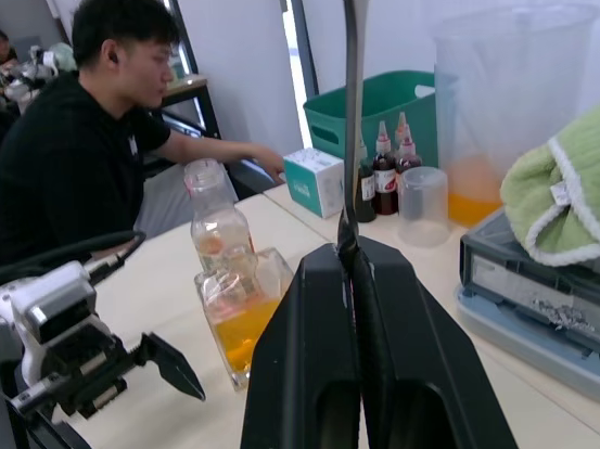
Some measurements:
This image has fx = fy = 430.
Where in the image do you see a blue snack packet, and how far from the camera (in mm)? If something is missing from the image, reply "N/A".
N/A

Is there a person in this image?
Yep

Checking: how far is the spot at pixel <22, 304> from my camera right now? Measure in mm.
261

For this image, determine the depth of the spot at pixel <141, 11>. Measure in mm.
925

